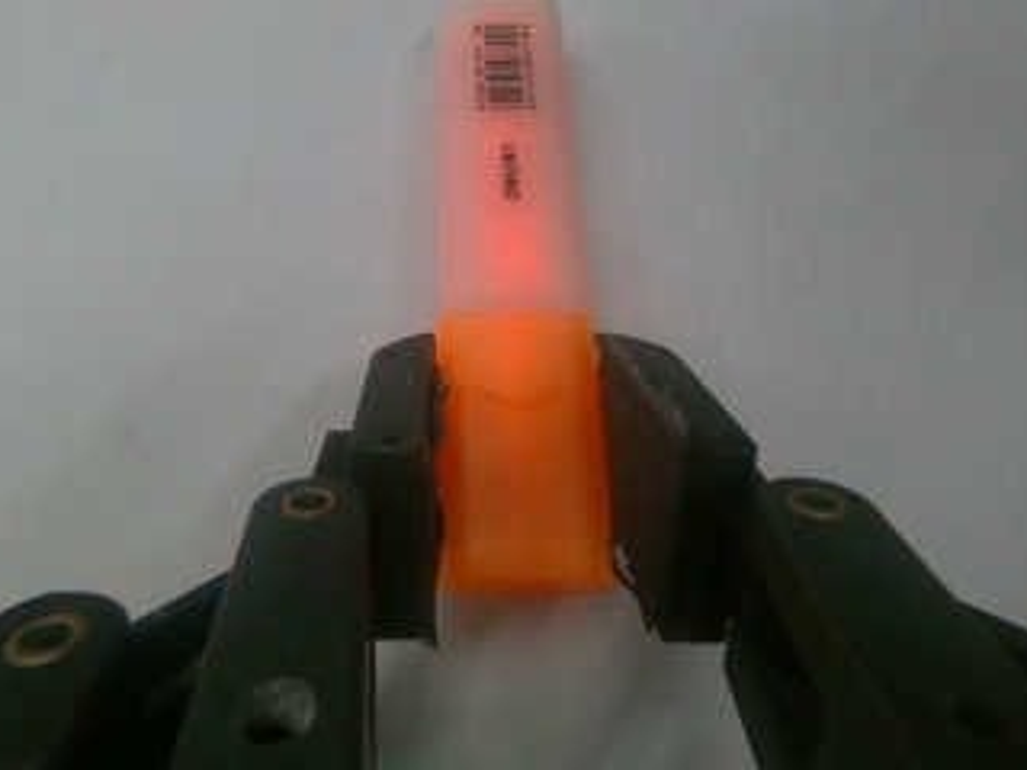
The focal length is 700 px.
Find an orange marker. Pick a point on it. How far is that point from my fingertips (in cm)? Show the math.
Where the fingertips would meet: pixel (508, 397), depth ~ 11.2 cm
Orange marker: pixel (524, 457), depth ~ 8.5 cm
Ahead = object depth - fingertip depth = 8.5 - 11.2 = -2.7 cm
Right of the fingertips ~ 0.0 cm
Down from the fingertips ~ 0.7 cm
Distance = sqrt(ahead**2 + right**2 + down**2) = sqrt((-2.7)**2 + 0.0**2 + 0.7**2) = 2.8 cm
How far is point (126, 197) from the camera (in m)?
0.14
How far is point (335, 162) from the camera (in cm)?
14.0
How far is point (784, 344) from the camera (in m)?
0.12
